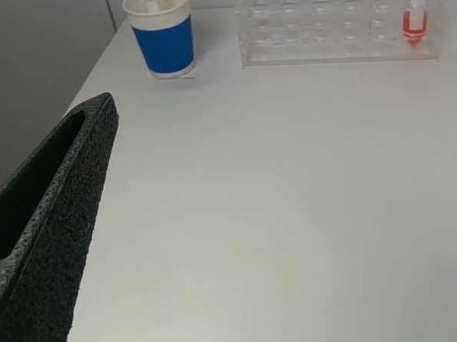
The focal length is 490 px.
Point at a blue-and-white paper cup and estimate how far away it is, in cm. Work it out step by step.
Pixel: (162, 27)
Edge pixels: (136, 36), (191, 28)
Size in pixels = √((191 - 136)² + (36 - 28)²) = 56 px
Real size ≈ 6.4 cm
Distance = focal length × real size / size in pixels = 490 × 6.4 / 56 = 56.0 cm
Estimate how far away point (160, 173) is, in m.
0.477
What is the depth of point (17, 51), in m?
0.860
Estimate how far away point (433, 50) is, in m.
0.602
